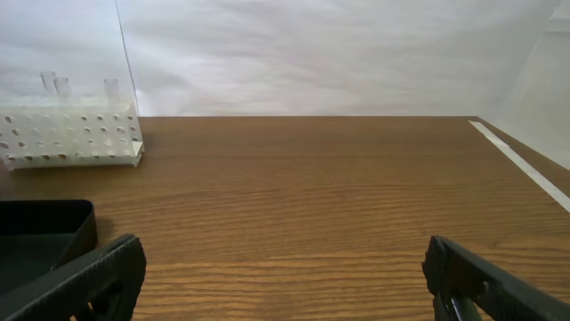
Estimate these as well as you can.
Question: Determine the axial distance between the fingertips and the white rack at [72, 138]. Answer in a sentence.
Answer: The forward distance from the fingertips along the gripper's pointing direction to the white rack at [72, 138] is 29.7 centimeters.

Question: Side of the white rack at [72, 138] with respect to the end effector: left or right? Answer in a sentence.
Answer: In this image, the white rack at [72, 138] sits on the gripper's left.

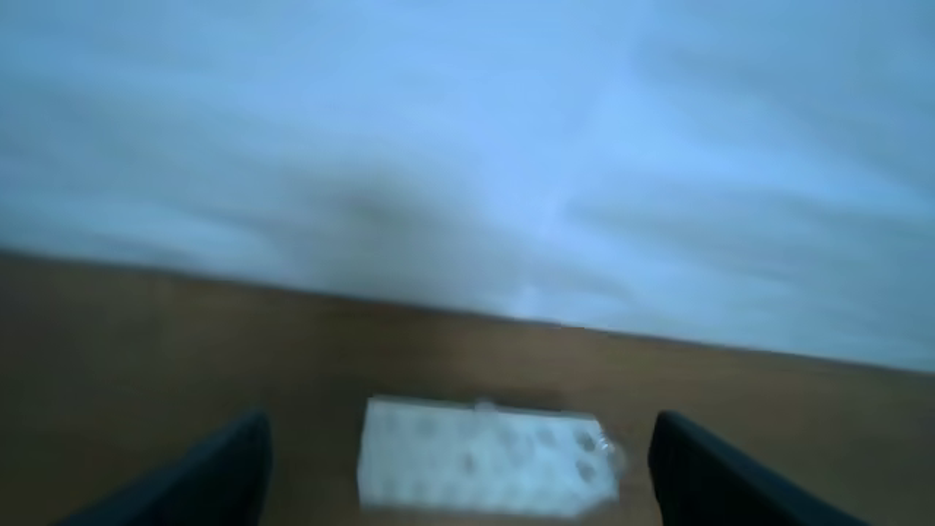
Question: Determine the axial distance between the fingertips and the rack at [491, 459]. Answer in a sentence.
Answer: The forward distance from the fingertips along the gripper's pointing direction to the rack at [491, 459] is 16.6 centimeters.

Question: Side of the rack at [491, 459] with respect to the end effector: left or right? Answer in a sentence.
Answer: In this image, the rack at [491, 459] sits on the gripper's right.

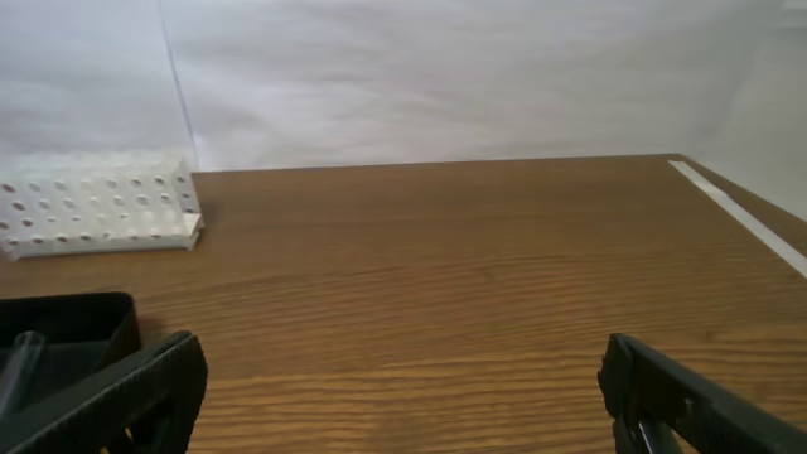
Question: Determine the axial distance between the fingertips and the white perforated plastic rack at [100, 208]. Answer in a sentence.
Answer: The forward distance from the fingertips along the gripper's pointing direction to the white perforated plastic rack at [100, 208] is 29.6 centimeters.

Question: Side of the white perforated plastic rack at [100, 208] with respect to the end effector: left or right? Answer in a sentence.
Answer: In this image, the white perforated plastic rack at [100, 208] sits on the gripper's left.

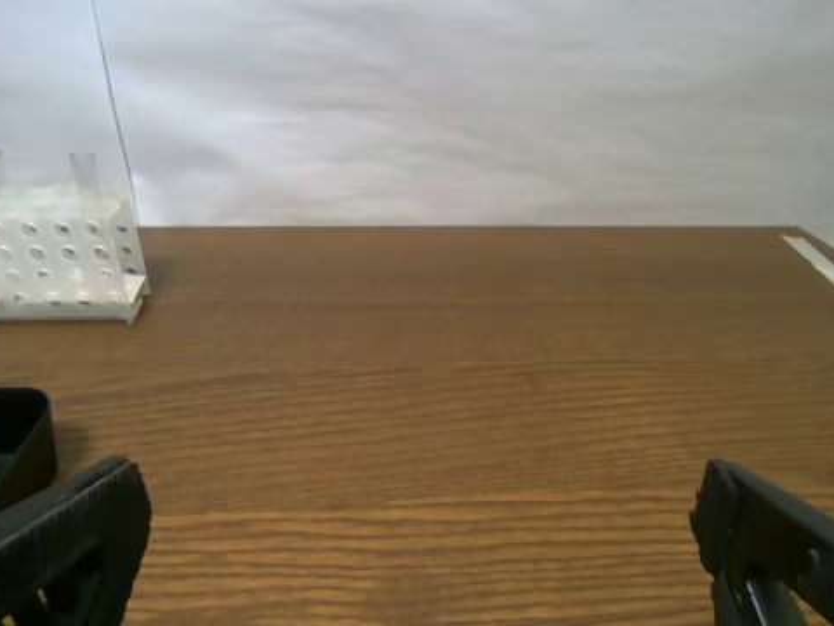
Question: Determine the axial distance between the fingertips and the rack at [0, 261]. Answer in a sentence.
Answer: The forward distance from the fingertips along the gripper's pointing direction to the rack is 29.7 centimeters.

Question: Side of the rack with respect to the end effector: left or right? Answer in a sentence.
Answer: In this image, the rack sits on the gripper's left.

